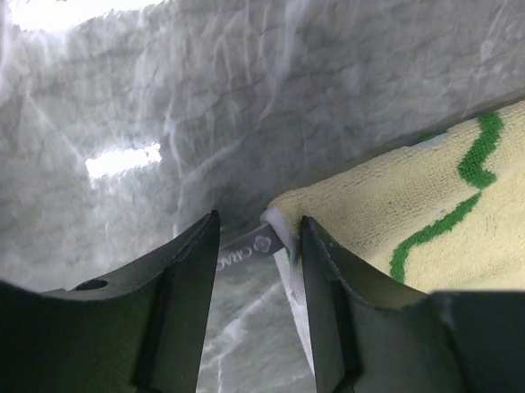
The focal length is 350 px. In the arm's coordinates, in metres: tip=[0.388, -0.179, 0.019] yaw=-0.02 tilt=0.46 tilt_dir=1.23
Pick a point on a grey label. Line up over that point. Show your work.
Grey label: at (261, 243)
Where the gripper would land: (258, 217)
Offset right in the picture ≈ 0.001 m
Offset up in the picture ≈ -0.012 m
Picture right, in the arm's axes = (cos(yaw), sin(yaw)) = (cos(-0.02), sin(-0.02)) = (1.000, -0.020)
Picture up, in the arm's axes = (-sin(yaw), cos(yaw)) = (0.020, 1.000)
Move = offset right * picture right + offset up * picture up = 0.001 * (1.000, -0.020) + (-0.012) * (0.020, 1.000) = (0.001, -0.012) m
Goal = tip + move = (0.388, -0.179) + (0.001, -0.012) = (0.389, -0.191) m
Distance to move = sqrt(0.001^2 + (-0.012)^2) = 0.012 m
Lined up before moving (within 0.02 m)? 0.012 < 0.02, so yes
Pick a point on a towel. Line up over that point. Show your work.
Towel: at (456, 210)
Where the gripper would land: (258, 217)
Offset right in the picture ≈ 0.091 m
Offset up in the picture ≈ 0.000 m
Picture right, in the arm's axes = (cos(yaw), sin(yaw)) = (cos(-0.02), sin(-0.02)) = (1.000, -0.020)
Picture up, in the arm's axes = (-sin(yaw), cos(yaw)) = (0.020, 1.000)
Move = offset right * picture right + offset up * picture up = 0.091 * (1.000, -0.020) + 0.000 * (0.020, 1.000) = (0.091, -0.002) m
Goal = tip + move = (0.388, -0.179) + (0.091, -0.002) = (0.479, -0.181) m
Distance to move = sqrt(0.091^2 + (-0.002)^2) = 0.091 m
Lined up before moving (within 0.02 m)? 0.091 >= 0.02, so no
